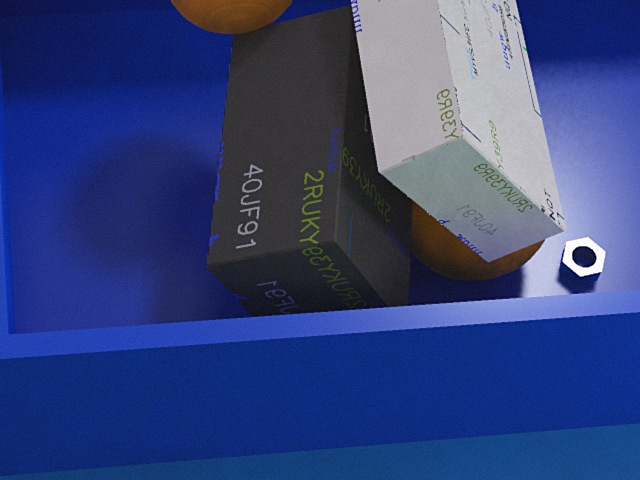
(1) I'd like to know which is nearer the camera: the box located at column 305, row 178 or the nut located at column 585, row 251.
Solution: The box.
(2) For this image, determine the depth of the spot at pixel column 433, row 361. Give it in millimetres. No need to be exact.
Solution: About 768 mm.
(3) Depth estimate for the spot at pixel column 275, row 444, please. Give it in millimetres. No need to be exact.
Solution: About 825 mm.
(4) Which has the lower depth value, the spot at pixel column 553, row 146 or the spot at pixel column 503, row 69?
Solution: The spot at pixel column 503, row 69.
(5) What's the straight distance from the nut located at column 585, row 251 over to the box located at column 305, row 178? Give it in millimetres. No need to be exact.
Solution: About 187 mm.
(6) How far into the scene is the spot at pixel column 108, row 39, counting from the camera? Give it in millimetres. No need to be exact.
Solution: About 934 mm.
(7) Depth reading at the spot at pixel column 425, row 244? Give it in millimetres. No need to be exact.
Solution: About 843 mm.
(8) Please report the distance between the lens and the spot at pixel column 81, row 165. Give it in millimetres. No need to be exact.
Solution: About 896 mm.
